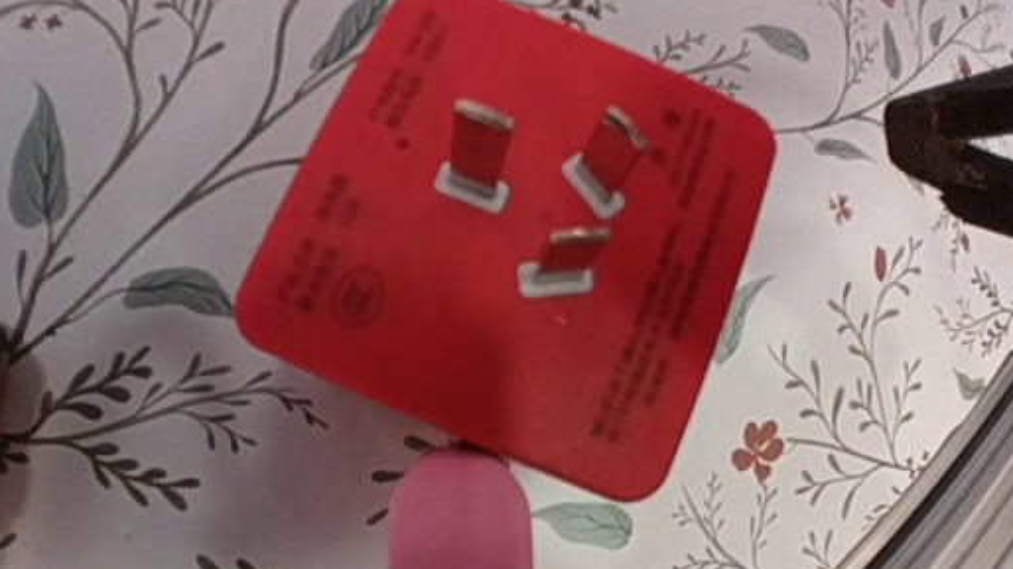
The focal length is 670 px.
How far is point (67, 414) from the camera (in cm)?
12.6
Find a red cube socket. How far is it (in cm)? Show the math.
Location: (416, 284)
Opposite edges: (314, 143), (721, 324)
Span in the image = √((721 - 314)² + (324 - 143)²) = 445 px
True span ≈ 5.8 cm
Distance = focal length · true span / span in the image = 670 · 5.8 / 445 = 8.7 cm
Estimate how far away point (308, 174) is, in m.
0.081
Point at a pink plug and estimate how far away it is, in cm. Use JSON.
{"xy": [460, 530], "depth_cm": 7.3}
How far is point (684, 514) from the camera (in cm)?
17.2
